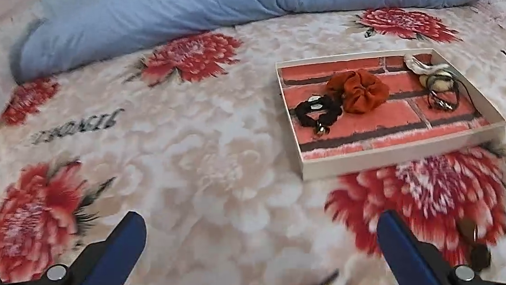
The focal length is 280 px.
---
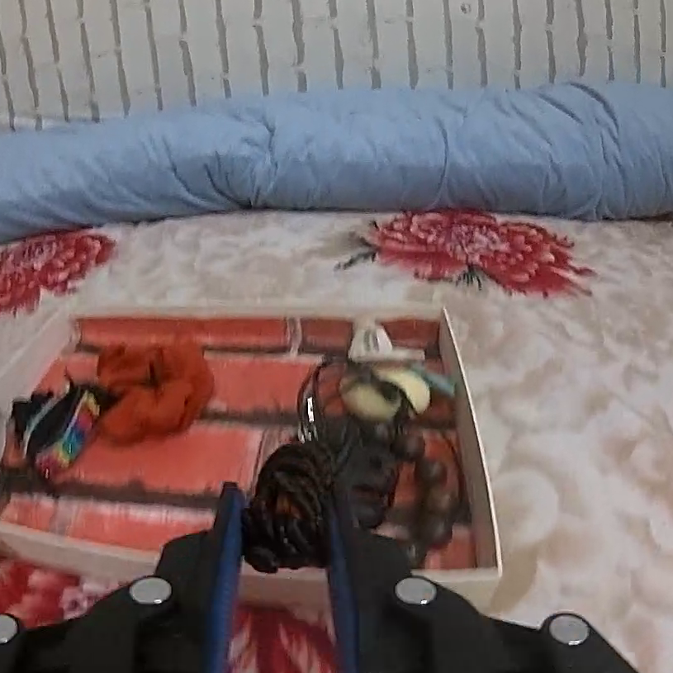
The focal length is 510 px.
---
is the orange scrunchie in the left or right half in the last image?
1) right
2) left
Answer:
2
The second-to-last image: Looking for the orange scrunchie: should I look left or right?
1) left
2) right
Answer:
2
